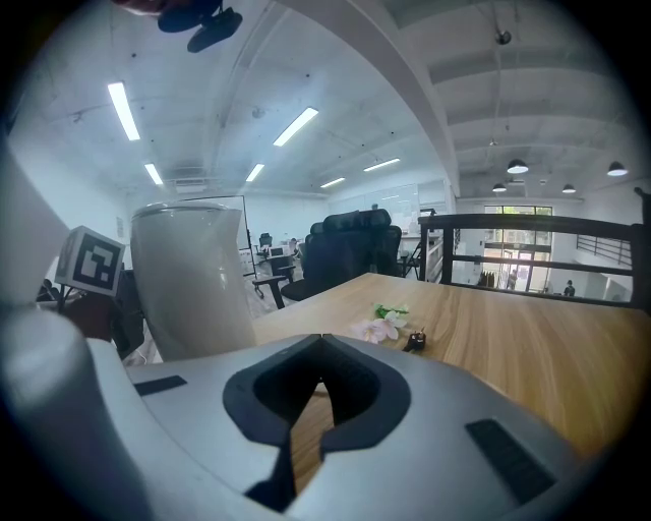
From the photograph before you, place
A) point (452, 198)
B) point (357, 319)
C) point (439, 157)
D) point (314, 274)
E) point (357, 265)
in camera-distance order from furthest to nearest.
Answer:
1. point (452, 198)
2. point (439, 157)
3. point (314, 274)
4. point (357, 265)
5. point (357, 319)

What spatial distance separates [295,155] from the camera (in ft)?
14.853

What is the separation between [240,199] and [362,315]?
2633 mm

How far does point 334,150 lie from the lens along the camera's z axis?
14.499ft

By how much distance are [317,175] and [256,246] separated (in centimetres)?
402.1

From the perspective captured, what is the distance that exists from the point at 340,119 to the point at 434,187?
12.543 ft

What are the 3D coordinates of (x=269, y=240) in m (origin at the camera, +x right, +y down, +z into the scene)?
(-2.114, -0.685, 5.548)

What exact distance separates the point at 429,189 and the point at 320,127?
13.362 feet

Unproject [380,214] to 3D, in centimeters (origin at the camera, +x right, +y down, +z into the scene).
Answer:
(46.0, -37.2, 121.1)

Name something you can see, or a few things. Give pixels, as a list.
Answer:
- kettle (193, 285)

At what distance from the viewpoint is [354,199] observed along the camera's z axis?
19.115 ft

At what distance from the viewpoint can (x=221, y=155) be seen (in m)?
3.486

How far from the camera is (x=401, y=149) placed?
4.199 meters

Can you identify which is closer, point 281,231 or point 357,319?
point 357,319

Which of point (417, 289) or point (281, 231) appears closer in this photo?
point (417, 289)

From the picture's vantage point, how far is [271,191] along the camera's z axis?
5.514 metres

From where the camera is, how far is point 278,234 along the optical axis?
19.353 feet

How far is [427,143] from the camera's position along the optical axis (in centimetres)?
363.2
